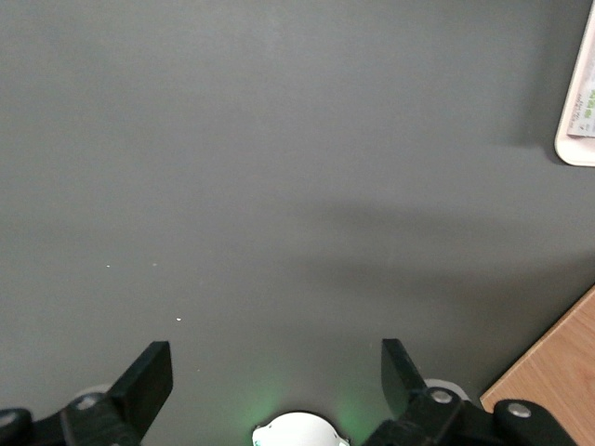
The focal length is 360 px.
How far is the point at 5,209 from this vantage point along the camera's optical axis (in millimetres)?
584

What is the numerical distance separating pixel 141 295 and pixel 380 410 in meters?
0.478

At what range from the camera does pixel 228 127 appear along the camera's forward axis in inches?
20.35

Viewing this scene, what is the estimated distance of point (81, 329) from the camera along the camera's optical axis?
2.143 feet

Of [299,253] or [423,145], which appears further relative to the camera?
[299,253]

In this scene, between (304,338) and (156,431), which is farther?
(156,431)

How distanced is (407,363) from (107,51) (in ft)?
1.836

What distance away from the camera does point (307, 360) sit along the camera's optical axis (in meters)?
0.639

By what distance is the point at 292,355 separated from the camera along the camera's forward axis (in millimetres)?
637

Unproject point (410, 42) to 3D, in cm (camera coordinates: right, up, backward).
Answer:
(14.3, 24.1, -46.5)

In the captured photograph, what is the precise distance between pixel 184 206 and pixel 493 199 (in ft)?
1.517

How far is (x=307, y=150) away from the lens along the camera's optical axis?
0.520 m

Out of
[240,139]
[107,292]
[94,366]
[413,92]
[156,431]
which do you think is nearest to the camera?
[413,92]

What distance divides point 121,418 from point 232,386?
62.5 centimetres

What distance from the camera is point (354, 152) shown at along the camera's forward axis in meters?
0.516

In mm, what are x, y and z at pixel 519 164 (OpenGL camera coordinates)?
(308, 89, -504)

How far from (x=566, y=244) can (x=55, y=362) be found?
0.908 m

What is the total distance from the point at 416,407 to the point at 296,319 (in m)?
0.525

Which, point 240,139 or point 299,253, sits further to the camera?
point 299,253

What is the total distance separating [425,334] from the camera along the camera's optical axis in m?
0.603

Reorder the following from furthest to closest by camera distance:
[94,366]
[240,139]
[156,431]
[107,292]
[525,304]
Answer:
[156,431]
[94,366]
[107,292]
[525,304]
[240,139]

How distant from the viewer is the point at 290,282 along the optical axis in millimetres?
590

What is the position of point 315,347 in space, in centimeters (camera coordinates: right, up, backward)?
(2.7, -21.0, -62.8)
